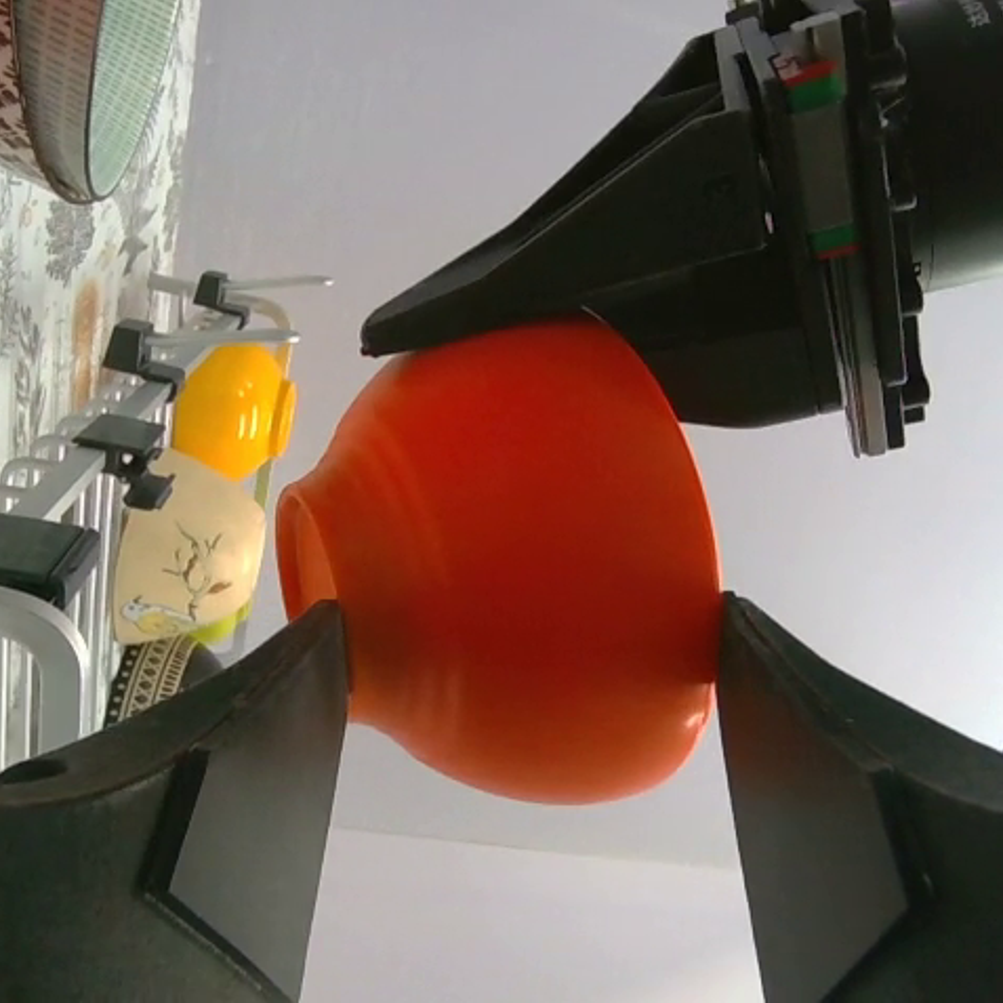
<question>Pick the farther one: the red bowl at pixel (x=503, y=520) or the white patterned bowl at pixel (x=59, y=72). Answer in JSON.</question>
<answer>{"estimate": "white patterned bowl"}</answer>
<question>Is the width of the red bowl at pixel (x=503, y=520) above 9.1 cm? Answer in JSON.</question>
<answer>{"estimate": false}</answer>
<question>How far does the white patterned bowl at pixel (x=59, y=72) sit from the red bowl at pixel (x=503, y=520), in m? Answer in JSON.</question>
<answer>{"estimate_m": 0.155}</answer>
